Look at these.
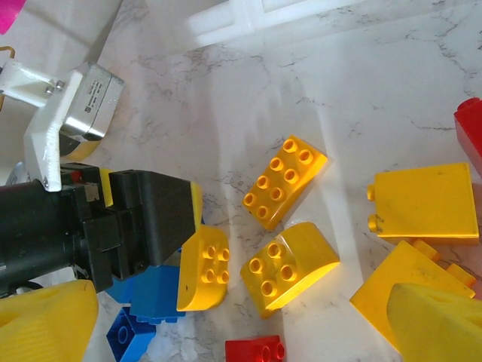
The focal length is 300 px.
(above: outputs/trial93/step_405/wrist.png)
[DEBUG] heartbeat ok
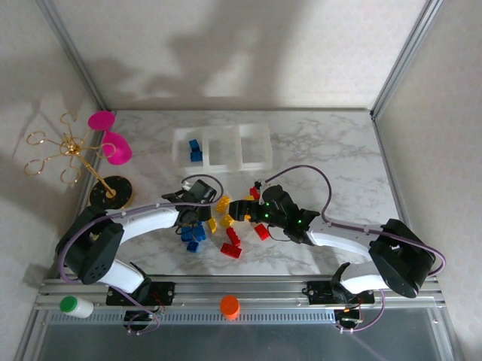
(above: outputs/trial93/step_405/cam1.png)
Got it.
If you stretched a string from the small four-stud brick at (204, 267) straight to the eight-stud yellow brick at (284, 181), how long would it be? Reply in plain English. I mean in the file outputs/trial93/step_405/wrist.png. It's about 8.3 cm.
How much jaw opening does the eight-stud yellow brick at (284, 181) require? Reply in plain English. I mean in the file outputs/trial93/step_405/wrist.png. 3.2 cm wide.
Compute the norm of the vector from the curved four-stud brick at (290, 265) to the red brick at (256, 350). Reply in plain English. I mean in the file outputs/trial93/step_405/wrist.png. approx 5.0 cm
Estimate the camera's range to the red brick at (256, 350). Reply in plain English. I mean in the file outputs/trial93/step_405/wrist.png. About 16.3 cm.
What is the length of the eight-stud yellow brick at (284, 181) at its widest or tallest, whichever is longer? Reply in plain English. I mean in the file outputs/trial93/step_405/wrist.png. Maybe 6.3 cm.
